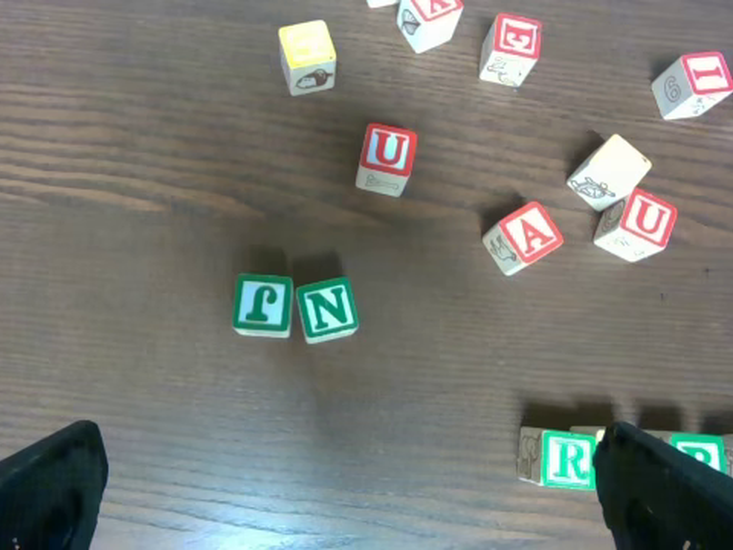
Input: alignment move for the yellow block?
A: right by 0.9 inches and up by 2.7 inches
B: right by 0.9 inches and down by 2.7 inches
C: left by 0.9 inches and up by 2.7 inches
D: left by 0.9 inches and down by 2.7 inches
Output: C
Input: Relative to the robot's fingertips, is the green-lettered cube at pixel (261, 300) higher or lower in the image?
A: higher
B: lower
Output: A
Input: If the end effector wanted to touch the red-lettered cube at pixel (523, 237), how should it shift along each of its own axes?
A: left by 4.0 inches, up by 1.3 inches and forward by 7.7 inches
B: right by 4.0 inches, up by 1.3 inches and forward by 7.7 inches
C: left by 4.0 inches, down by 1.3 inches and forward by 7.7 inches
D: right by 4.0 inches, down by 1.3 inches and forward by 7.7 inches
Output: D
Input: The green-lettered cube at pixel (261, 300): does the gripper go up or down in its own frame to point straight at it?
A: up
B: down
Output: B
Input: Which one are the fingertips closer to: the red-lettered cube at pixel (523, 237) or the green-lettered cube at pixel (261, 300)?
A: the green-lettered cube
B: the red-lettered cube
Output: A
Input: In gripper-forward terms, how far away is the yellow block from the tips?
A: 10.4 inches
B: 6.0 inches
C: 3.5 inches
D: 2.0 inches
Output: A
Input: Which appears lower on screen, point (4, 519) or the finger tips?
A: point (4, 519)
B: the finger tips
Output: A
